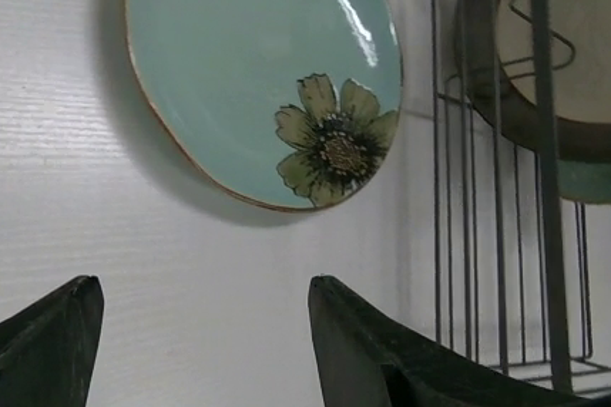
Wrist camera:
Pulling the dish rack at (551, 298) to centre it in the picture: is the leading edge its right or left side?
left
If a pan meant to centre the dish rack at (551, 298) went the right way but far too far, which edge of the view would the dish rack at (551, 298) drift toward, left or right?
left
